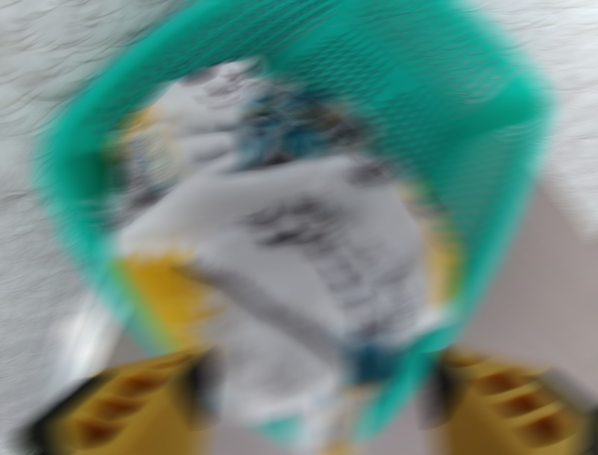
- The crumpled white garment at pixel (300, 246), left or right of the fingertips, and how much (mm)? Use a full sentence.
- Centering the tool tip on the crumpled white garment at pixel (300, 246) calls for a sideways translation of 5 mm to the left.
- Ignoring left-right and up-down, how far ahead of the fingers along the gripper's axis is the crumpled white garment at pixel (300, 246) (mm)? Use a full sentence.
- Depth-wise, along the approach, the crumpled white garment at pixel (300, 246) lies in front of the fingers by 64 mm.
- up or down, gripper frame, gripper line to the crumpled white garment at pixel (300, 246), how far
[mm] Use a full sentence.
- The gripper's vertical error to the crumpled white garment at pixel (300, 246), expressed in its own frame, is 9 mm up.
